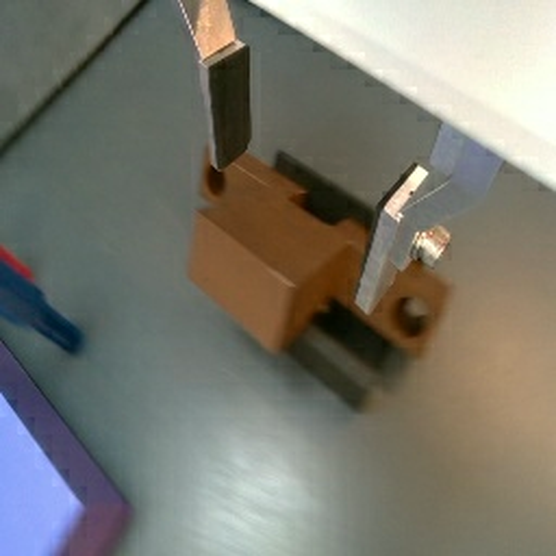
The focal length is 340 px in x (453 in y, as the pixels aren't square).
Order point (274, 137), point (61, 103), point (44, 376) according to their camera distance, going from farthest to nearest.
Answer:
point (61, 103) → point (274, 137) → point (44, 376)

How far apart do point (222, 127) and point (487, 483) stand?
0.206 metres

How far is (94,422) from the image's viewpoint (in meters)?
0.235

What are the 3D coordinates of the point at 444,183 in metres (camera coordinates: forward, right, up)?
(0.100, 0.051, 0.022)

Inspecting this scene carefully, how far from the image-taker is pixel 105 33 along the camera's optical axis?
38.6 centimetres

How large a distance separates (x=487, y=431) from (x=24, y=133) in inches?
18.02

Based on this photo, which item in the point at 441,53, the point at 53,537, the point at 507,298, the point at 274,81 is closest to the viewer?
the point at 441,53

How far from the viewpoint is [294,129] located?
31.0 centimetres

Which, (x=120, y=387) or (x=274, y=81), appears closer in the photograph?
(x=120, y=387)

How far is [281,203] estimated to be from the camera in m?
0.212

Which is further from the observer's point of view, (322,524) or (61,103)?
(61,103)

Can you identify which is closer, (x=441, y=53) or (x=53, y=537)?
(x=441, y=53)

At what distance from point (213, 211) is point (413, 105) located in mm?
222

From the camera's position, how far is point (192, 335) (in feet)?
0.820

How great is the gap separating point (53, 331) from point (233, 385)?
12.8cm

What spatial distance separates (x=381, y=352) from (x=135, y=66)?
342 millimetres

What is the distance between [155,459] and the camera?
0.222 m

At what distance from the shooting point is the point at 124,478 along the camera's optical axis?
0.220m

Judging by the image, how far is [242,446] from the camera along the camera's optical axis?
0.715ft

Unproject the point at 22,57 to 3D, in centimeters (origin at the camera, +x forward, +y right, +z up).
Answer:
(34.7, -25.6, 17.2)

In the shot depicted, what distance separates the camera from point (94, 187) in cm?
31.5

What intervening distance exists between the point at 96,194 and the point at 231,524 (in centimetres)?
24.4

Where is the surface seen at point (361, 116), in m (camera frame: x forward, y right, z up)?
(0.305, 0.081, 0.111)
